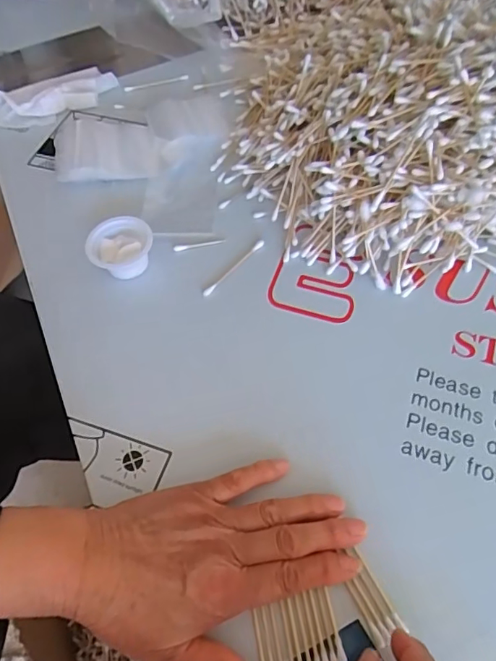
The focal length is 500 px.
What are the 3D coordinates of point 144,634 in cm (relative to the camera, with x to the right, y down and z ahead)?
(-5.4, 16.0, 26.3)

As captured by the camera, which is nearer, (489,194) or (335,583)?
(335,583)

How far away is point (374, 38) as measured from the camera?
45.2cm

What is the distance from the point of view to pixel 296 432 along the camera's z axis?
351 millimetres

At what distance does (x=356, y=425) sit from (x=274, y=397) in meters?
0.062

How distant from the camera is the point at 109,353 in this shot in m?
0.397

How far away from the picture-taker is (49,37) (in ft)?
2.076

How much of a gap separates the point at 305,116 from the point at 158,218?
0.154 metres

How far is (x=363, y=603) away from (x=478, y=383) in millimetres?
170

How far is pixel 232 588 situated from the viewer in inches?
10.88

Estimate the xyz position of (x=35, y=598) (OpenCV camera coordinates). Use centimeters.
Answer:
(-10.9, 13.8, 25.6)

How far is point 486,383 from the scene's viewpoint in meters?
0.357

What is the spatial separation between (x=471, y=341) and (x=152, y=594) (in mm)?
278

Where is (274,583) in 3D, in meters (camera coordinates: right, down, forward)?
(0.015, 0.144, 0.284)

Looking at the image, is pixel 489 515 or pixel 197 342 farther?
pixel 197 342

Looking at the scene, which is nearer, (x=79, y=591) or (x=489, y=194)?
(x=79, y=591)

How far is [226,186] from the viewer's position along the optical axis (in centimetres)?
46.8

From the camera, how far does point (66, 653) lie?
2.026 ft

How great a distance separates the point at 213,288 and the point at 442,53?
24.9 centimetres

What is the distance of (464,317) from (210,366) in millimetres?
200

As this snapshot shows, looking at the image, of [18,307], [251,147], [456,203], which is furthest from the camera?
[251,147]

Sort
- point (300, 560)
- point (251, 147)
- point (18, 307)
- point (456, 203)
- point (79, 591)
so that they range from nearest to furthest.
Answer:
1. point (79, 591)
2. point (300, 560)
3. point (456, 203)
4. point (18, 307)
5. point (251, 147)

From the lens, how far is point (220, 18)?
0.552 m
